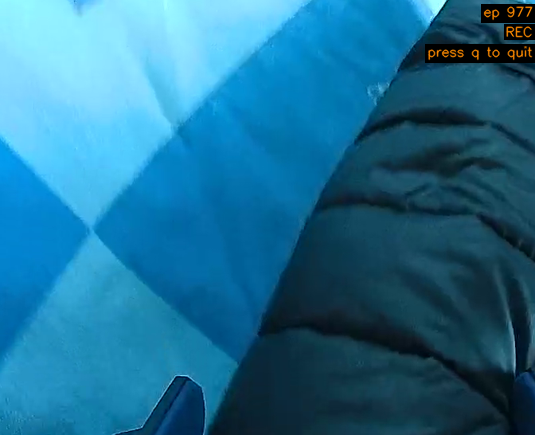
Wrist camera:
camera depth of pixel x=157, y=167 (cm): 12.4
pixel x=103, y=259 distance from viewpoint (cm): 11.1
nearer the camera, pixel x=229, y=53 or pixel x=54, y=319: pixel x=54, y=319
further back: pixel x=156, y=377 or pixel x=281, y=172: pixel x=281, y=172
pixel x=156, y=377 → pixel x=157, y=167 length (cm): 5.2
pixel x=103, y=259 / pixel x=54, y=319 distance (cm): 1.9
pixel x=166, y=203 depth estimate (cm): 12.4
